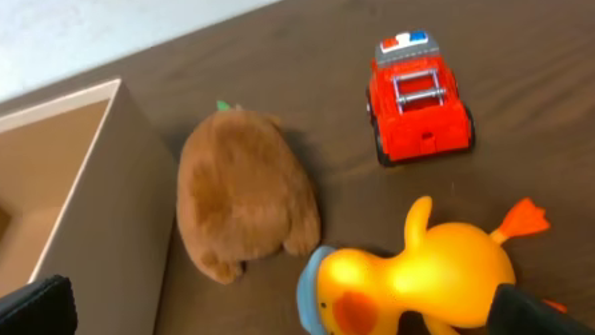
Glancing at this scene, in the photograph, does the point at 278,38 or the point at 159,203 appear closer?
the point at 159,203

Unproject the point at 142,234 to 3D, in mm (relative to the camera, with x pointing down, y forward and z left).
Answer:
(45, 289, 105)

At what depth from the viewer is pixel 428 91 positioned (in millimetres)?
270

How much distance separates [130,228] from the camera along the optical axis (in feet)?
0.903

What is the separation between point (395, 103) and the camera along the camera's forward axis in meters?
0.275

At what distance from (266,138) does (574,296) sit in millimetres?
179

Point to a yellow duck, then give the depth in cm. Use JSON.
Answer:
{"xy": [419, 287], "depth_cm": 20.4}

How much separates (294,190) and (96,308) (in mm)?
125

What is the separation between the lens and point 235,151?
0.250 meters

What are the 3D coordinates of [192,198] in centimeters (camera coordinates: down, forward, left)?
(1.8, 24.7, 6.0)

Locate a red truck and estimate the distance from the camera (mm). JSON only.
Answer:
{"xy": [419, 102], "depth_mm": 270}

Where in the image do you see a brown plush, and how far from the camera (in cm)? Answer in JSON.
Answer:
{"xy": [246, 192], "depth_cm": 24.8}

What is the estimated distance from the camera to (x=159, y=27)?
567mm

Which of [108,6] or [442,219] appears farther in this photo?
[108,6]

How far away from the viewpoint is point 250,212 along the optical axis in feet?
0.818

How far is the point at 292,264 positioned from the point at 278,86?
0.202 meters

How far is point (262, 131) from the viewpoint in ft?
0.851

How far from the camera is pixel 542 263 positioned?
0.771 feet

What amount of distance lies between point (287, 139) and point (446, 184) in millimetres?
135

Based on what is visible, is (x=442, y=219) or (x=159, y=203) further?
(x=159, y=203)
